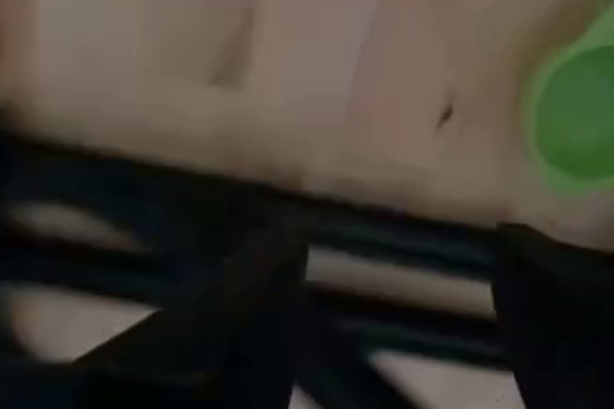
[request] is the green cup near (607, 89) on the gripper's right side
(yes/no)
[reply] yes
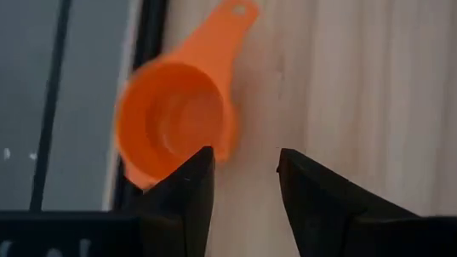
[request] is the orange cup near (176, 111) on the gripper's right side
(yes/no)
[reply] no
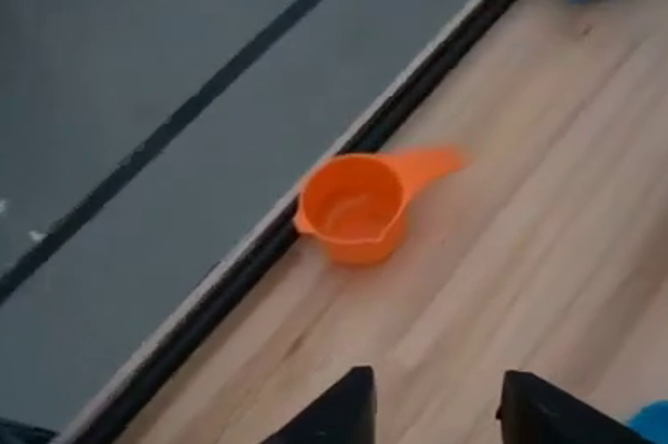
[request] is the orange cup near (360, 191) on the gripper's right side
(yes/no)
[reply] no
